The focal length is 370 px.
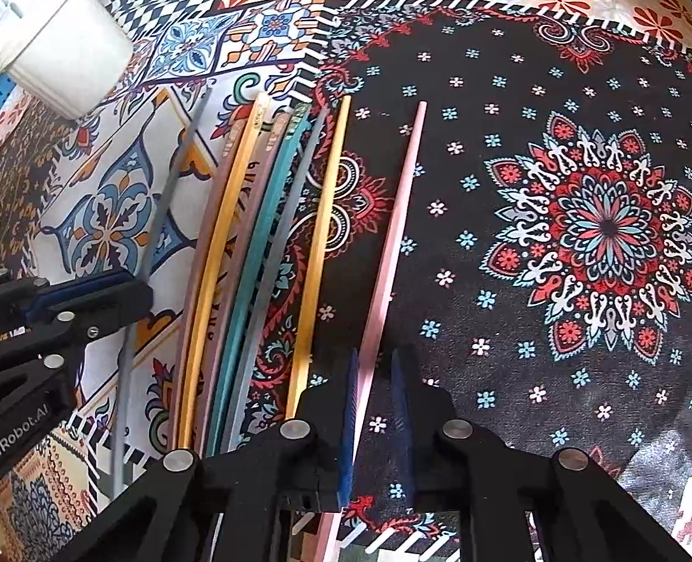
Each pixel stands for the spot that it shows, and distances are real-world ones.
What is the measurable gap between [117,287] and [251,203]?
2.72 inches

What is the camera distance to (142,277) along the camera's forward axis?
16.3 cm

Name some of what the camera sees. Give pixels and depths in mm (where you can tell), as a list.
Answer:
- cup (68,47)
- pink chopstick (394,253): 136 mm

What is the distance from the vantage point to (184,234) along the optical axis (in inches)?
6.40

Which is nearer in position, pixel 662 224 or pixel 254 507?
pixel 254 507

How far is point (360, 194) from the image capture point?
146mm

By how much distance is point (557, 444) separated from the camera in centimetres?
10.8

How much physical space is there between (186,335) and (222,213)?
0.054 m

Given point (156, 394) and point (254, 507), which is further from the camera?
point (156, 394)

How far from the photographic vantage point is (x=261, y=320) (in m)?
0.141

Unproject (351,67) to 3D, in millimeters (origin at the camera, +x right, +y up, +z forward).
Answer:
(1, 105, 163)

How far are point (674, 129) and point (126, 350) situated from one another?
0.289 m

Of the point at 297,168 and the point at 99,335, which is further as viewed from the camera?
the point at 297,168

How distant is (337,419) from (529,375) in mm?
74

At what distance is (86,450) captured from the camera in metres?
0.152

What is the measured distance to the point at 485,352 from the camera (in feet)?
0.400

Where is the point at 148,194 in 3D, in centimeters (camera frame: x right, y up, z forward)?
(-10.6, 4.4, 17.6)

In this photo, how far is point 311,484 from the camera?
0.064 m
